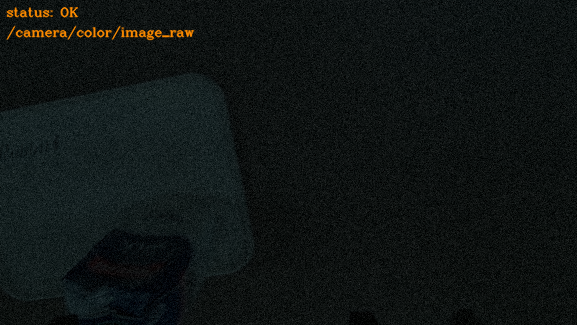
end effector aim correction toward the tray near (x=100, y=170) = Left by 6in, up by 0in
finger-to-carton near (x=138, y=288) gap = 6in
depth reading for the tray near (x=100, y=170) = 19in
